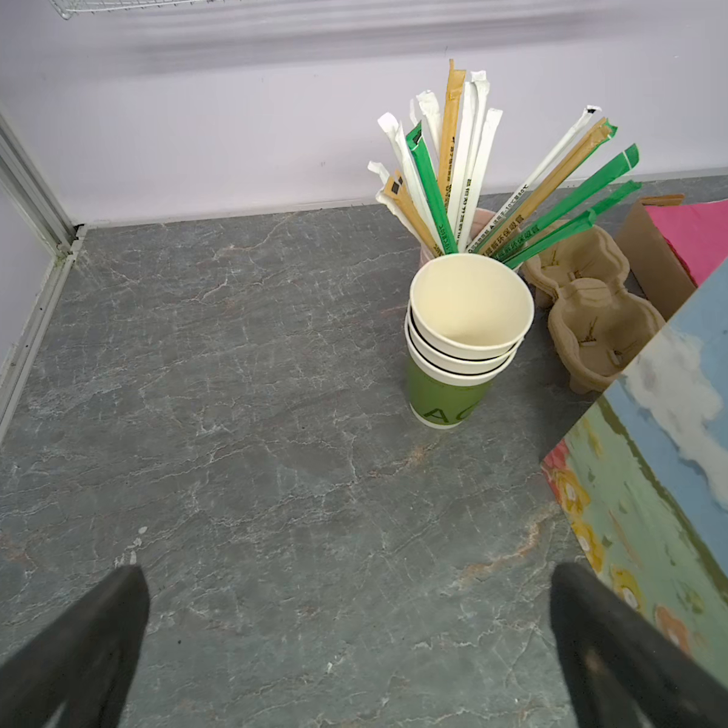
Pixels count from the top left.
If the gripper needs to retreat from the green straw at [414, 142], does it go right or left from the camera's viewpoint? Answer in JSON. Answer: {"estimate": "left"}
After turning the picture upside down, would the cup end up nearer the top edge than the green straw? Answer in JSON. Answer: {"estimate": "yes"}
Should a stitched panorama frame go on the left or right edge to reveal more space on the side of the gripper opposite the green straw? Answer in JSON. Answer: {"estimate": "left"}
